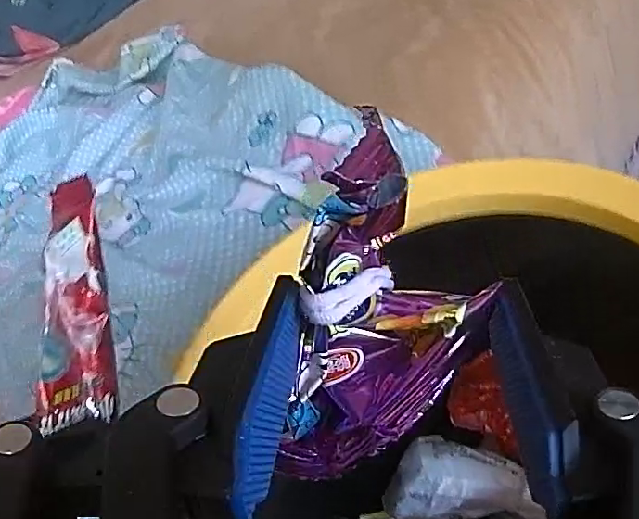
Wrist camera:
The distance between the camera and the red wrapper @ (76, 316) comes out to 17.1cm.
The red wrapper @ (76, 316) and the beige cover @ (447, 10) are 41.4cm apart.
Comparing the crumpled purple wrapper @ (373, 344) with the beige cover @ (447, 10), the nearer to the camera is the crumpled purple wrapper.
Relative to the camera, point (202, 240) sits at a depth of 38.1cm.
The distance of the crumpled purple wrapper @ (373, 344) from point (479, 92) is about 33.1cm.
